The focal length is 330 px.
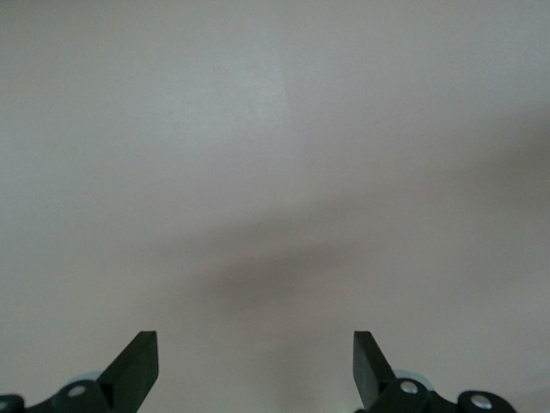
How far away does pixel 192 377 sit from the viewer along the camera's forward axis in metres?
0.580

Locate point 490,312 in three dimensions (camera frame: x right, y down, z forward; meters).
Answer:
(0.384, 0.185, 0.596)

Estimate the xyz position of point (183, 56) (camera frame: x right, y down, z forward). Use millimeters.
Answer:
(-137, -224, 482)

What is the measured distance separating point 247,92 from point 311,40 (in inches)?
4.79

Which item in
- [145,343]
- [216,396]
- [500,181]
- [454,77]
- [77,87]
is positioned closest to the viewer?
[145,343]

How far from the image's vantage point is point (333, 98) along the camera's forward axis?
1.668ft

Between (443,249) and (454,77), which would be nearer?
(454,77)

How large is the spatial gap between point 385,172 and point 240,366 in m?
0.413

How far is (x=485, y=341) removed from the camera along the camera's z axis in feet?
1.991

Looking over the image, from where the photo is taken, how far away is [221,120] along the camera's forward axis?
503mm

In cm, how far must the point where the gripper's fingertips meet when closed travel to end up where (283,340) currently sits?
44.6

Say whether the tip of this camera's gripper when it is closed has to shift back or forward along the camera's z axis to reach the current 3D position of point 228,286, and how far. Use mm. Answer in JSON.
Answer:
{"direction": "forward", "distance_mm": 389}

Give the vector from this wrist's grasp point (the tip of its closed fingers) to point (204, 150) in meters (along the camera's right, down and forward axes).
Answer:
(-0.101, -0.154, 0.345)

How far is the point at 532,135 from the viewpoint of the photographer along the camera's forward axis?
21.27 inches

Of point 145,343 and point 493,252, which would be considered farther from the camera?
point 493,252

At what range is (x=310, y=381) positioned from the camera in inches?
23.54

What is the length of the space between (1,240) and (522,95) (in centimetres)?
85.2

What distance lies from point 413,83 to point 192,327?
1.751 ft

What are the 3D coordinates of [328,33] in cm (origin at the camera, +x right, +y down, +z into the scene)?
(7.6, -26.2, 49.0)

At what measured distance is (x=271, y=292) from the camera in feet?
1.839

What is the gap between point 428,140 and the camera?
0.530 m

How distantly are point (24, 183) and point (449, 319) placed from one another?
738 mm

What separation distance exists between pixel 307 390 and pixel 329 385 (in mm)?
42

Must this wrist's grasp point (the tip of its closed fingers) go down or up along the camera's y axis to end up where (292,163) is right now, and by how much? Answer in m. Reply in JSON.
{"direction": "up", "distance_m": 0.135}

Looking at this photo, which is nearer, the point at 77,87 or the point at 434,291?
the point at 77,87

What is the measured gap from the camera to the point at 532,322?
606 millimetres

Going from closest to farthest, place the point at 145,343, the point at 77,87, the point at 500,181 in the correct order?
the point at 145,343 → the point at 77,87 → the point at 500,181
